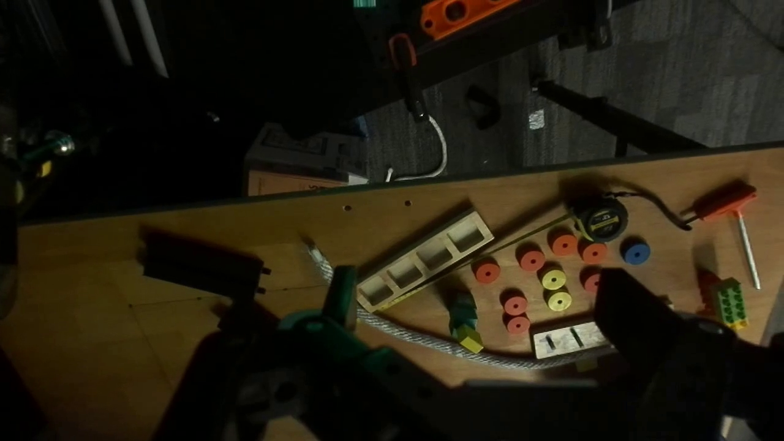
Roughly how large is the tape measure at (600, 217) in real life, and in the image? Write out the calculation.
Actual size ≈ 6.2 cm
Opposite edges: (594, 196), (608, 241)
Size in pixels = sqrt((608 - 594)^2 + (241 - 196)^2) = 47 px
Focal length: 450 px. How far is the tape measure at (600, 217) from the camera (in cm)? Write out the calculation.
Distance = focal length * actual size / size in pixels = 450 * 6.2 / 47 = 59.4 cm
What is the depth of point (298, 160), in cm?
126.1
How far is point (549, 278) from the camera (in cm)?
65.8
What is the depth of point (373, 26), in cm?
54.0
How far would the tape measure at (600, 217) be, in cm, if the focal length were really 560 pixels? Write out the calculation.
Distance = focal length * actual size / size in pixels = 560 * 6.2 / 47 = 73.9 cm
